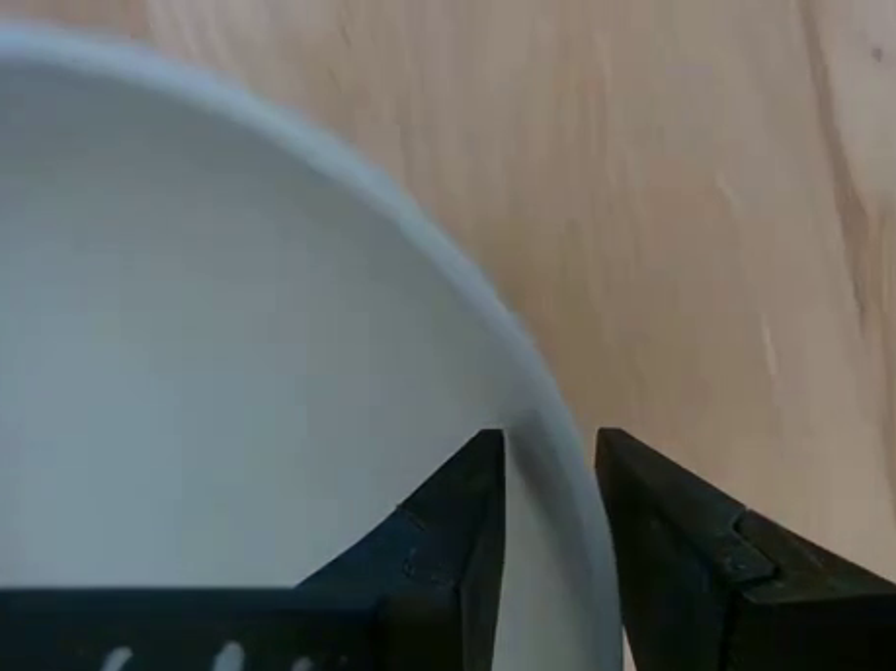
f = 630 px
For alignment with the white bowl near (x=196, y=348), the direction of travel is left.
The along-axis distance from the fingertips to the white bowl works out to 2.6 centimeters.
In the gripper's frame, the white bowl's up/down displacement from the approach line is 1.3 centimeters up.
